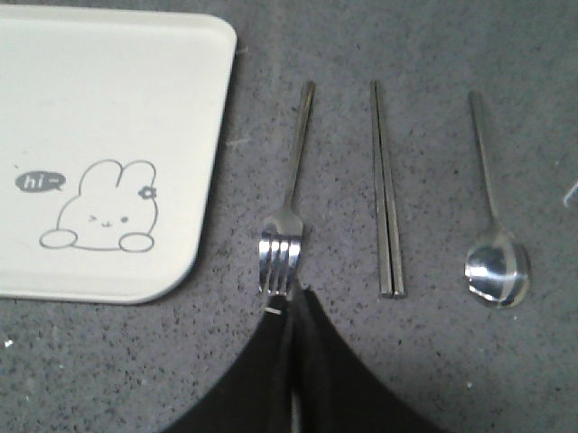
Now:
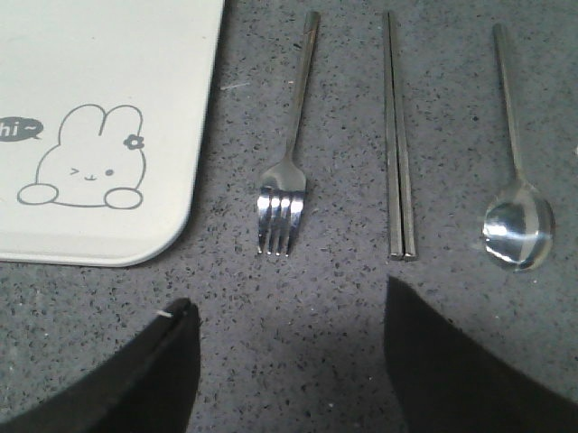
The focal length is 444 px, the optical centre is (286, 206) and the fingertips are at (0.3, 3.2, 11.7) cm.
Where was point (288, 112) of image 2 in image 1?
[287, 166]
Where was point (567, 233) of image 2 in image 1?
[543, 273]
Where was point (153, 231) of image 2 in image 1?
[163, 271]
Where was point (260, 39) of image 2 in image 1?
[262, 104]
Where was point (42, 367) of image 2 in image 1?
[57, 397]
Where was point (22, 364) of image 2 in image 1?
[37, 394]
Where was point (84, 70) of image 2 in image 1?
[104, 130]
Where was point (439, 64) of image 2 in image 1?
[421, 125]
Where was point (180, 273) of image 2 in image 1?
[186, 310]
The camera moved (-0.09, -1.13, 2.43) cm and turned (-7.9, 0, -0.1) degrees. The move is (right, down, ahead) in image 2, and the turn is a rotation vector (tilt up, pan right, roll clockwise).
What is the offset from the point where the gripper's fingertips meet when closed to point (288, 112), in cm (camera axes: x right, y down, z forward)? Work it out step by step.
Same point in image 1: (287, 166)
Lens distortion: small
Without the rotation = (287, 166) rotated by (7.9, 0, 0.1) degrees = (287, 103)
Disparity in y = 103 - 112 = -9 px, too small to triangulate
Depth by eye ~ 27.7 cm
Right of the camera = (x - centre x) * depth / focal length = (288 - 286) * 27.7 / 444 = 0.1 cm
Down from the camera = (y - centre y) * depth / focal length = (112 - 206) * 27.7 / 444 = -5.9 cm
From the fingertips = (right, down, depth) - fingertips = (0.1, -5.9, 27.7) - (0.3, 3.2, 11.7) = (-0.2, -9.1, 16.0) cm
Between the fingers? no
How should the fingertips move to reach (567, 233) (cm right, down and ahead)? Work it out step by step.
Same point in image 1: (543, 273)
Lens distortion: small
Without the rotation = (543, 273) rotated by (7.9, 0, 0.1) degrees = (540, 212)
Disparity in x = 540 - 567 = -27 px
Pixels from centre = 540 - 286 = 254 px
Depth = (focal length * move right - pixels from centre * move ahead) / disparity = (444 * (-0.09) - 254 * 2.43) / (-27) = (-39.96 - 617.22) / (-27) = -657.18 / (-27) = 24.3 cm
Right of the camera ~ 15.2 cm
Down from the camera ~ 1.5 cm
From the fingertips = (right, down, depth) - fingertips = (15.2, 1.5, 24.3) - (0.3, 3.2, 11.7) = (14.9, -1.7, 12.6) cm
Between the fingers? no
